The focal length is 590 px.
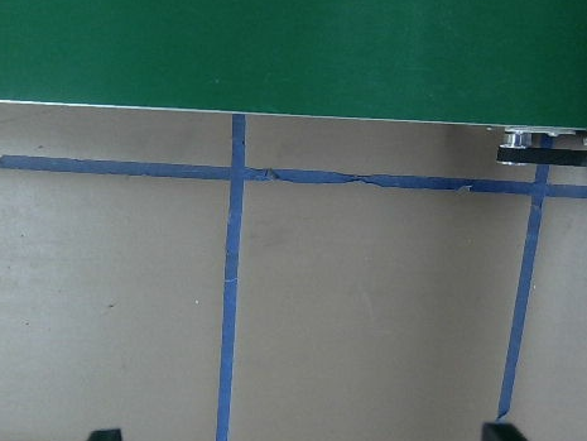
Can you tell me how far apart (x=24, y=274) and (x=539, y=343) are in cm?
42.8

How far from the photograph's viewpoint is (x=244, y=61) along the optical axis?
0.36 meters

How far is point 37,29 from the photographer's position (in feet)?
1.13

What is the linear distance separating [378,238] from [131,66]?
0.759 ft

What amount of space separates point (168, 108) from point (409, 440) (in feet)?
1.16

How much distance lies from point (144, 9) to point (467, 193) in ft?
0.92

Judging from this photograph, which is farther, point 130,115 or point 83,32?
point 130,115

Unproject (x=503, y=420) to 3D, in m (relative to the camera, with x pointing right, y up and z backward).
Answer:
(0.183, -0.174, -0.522)

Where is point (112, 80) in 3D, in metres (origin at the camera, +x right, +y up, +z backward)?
(-0.110, 0.086, -0.353)

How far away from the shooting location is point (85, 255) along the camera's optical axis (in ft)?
1.47

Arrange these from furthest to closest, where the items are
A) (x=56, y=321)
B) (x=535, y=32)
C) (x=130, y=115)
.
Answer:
(x=56, y=321)
(x=130, y=115)
(x=535, y=32)

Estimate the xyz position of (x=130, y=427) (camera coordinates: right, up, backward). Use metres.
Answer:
(-0.138, -0.175, -0.485)

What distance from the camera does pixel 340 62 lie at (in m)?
0.37

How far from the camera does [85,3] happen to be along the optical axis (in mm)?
345

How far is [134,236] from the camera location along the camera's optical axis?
450 mm

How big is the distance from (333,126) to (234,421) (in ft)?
0.85

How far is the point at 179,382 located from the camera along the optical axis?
18.94 inches

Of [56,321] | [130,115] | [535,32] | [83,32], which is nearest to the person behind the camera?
[83,32]

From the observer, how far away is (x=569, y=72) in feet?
1.26

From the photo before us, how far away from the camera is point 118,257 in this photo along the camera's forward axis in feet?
1.48

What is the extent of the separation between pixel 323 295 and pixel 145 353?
0.15 m

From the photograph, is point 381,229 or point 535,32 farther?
point 381,229

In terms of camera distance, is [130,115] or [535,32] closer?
[535,32]
